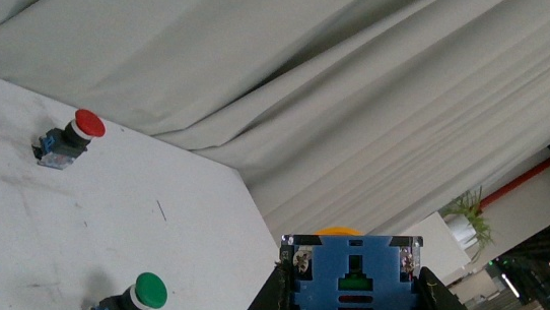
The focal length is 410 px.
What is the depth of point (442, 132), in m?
1.21
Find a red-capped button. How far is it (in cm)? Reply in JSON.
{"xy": [88, 121], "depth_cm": 45.8}
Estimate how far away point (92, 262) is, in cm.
44.3
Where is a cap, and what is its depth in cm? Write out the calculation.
Location: (149, 287)
Edges: (138, 277), (164, 303)
Size in pixels = sqrt((164 - 138)^2 + (303 - 277)^2) = 37 px
True size ≈ 3.6 cm
Depth = focal length * true size / size in pixels = 410 * 3.6 / 37 = 39.9 cm
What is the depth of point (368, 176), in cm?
121.5
